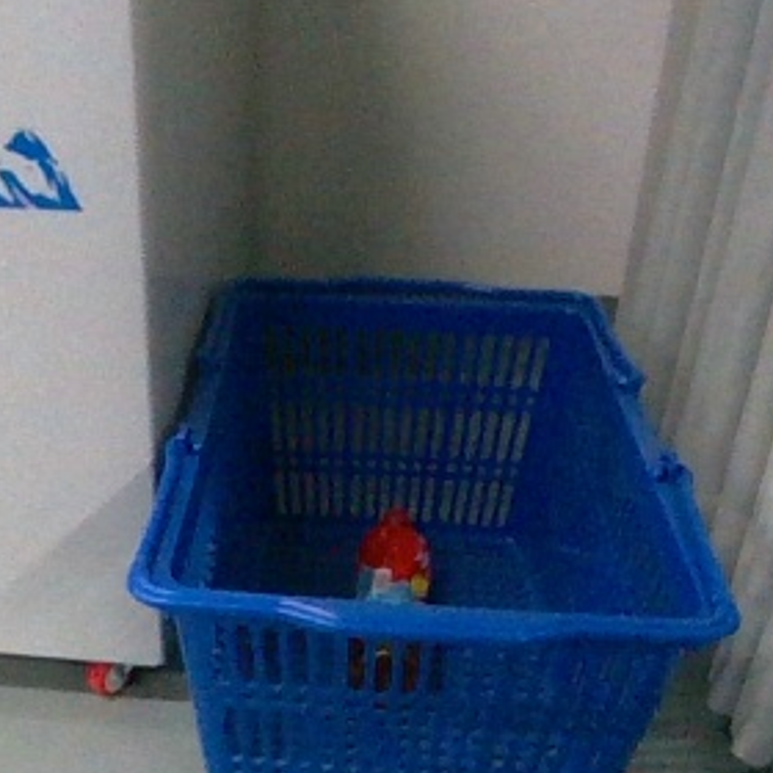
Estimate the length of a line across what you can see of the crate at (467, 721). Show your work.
Actual size: about 33.6 cm
Opposite edges: (141, 545), (728, 589)
Size in pixels = sqrt((728 - 141)^2 + (589 - 545)^2) = 589 px
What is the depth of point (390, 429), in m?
1.011
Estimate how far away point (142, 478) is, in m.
0.775
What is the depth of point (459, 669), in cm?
67.2
